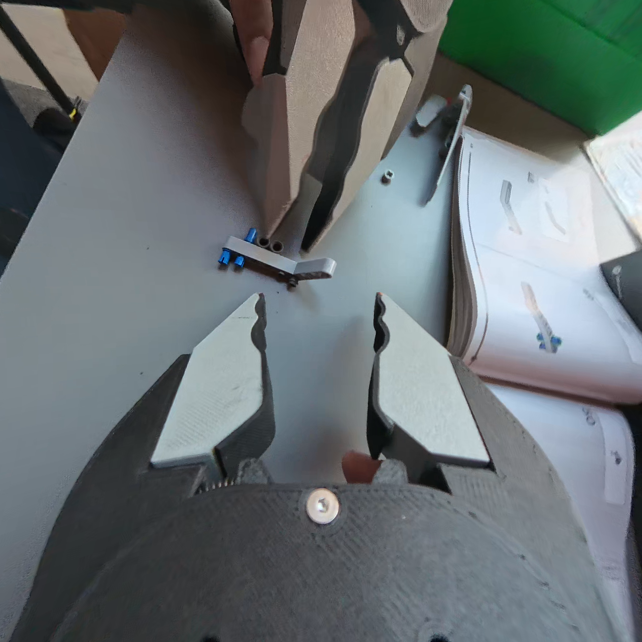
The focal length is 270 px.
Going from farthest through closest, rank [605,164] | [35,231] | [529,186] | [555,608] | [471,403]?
[605,164]
[529,186]
[35,231]
[471,403]
[555,608]

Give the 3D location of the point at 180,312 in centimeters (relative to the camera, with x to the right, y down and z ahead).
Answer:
(-7.5, -0.5, 14.3)

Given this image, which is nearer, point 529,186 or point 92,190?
point 92,190

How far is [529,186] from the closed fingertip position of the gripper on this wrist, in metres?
0.196

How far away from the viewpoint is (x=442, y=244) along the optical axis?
18.7 cm

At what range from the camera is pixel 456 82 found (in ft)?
0.741

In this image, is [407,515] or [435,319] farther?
[435,319]

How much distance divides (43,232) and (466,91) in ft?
0.906

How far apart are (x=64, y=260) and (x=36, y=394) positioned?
6.6cm

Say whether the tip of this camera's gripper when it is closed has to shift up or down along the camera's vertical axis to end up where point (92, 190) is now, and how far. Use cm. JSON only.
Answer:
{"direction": "up", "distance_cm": 5.8}

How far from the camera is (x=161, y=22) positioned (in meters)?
0.181

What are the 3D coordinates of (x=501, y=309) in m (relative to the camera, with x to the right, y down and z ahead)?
(0.101, -0.006, 0.151)

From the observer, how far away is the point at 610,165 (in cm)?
24.2

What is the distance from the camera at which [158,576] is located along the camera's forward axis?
0.041 m

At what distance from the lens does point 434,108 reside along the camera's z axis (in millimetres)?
204

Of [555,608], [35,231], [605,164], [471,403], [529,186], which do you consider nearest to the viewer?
[555,608]

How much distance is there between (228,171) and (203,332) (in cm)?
10.2

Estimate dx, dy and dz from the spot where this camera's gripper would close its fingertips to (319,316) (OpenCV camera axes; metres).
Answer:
(0.000, 0.012, 0.005)

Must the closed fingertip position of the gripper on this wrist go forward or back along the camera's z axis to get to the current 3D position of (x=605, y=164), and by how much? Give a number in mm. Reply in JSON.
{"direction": "forward", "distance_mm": 87}

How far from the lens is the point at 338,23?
0.344 feet

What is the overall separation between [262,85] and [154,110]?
10.2 centimetres

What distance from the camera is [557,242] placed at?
202 millimetres

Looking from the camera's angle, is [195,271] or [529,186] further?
[529,186]

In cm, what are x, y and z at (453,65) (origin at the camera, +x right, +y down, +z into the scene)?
(11.3, -21.9, 23.0)

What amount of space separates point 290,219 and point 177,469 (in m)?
0.146

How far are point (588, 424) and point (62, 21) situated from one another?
183.4cm

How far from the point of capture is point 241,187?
0.167 metres
